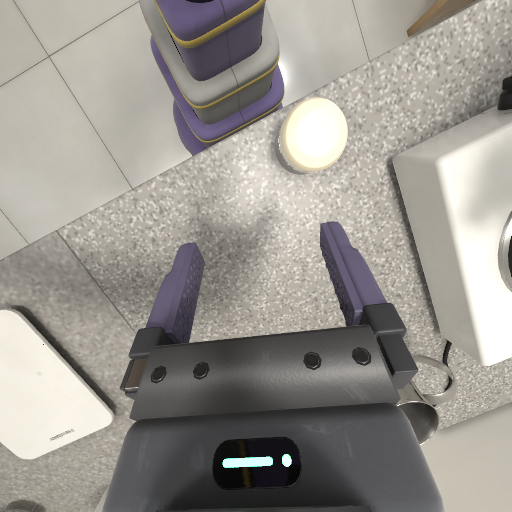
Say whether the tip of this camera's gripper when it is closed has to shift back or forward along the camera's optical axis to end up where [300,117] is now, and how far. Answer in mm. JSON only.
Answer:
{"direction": "forward", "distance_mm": 66}

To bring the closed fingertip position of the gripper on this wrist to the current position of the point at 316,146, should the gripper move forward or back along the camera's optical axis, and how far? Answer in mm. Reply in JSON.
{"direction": "forward", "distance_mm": 73}

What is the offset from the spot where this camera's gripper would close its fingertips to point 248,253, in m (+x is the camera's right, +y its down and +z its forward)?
(-0.011, 0.004, 0.162)

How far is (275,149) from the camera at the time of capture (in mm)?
252

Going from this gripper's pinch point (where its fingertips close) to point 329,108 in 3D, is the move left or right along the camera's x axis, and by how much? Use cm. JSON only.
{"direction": "right", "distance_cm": 6.2}

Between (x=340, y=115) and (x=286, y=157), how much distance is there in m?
0.057

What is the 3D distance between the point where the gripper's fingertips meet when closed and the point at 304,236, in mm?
172

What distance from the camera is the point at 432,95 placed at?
0.252 meters

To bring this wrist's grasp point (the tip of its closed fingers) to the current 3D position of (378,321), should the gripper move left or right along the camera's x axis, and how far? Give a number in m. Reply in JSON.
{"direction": "right", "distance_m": 0.039}

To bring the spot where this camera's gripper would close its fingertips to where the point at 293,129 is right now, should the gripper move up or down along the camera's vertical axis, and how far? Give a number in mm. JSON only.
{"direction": "up", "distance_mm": 105}

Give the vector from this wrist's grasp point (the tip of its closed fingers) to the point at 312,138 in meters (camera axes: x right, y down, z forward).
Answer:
(0.049, -0.097, 0.071)

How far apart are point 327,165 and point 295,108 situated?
0.187 ft

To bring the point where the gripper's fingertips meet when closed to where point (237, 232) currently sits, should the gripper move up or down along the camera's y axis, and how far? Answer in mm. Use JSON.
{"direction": "up", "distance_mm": 22}

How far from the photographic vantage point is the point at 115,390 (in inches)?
13.47

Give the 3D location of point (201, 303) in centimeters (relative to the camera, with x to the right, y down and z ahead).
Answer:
(-7.4, 6.5, 30.9)

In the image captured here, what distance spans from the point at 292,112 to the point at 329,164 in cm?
5.7

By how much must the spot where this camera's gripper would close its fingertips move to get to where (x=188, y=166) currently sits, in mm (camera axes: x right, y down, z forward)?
(-79, -96, 129)

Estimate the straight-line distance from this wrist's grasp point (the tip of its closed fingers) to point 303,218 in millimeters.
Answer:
168

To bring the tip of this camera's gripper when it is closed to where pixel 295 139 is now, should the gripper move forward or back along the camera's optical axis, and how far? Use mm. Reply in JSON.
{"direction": "forward", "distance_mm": 71}

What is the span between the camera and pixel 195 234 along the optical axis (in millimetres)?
282
